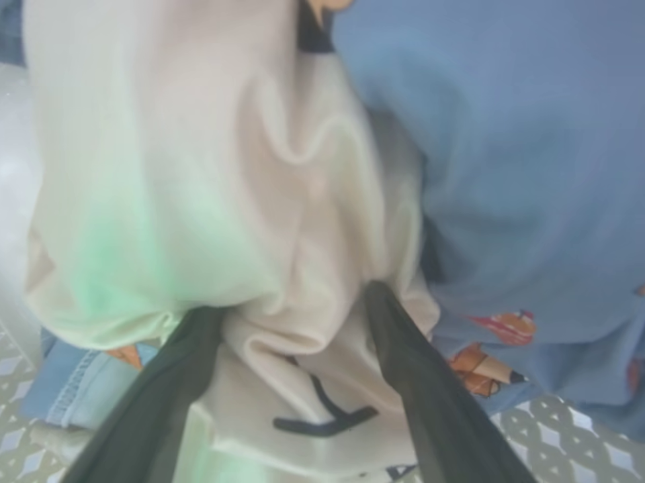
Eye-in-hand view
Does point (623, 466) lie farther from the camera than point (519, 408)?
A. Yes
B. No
B. No
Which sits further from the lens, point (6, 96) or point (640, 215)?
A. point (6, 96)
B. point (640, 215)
A. point (6, 96)
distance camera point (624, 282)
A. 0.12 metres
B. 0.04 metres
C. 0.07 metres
C. 0.07 metres
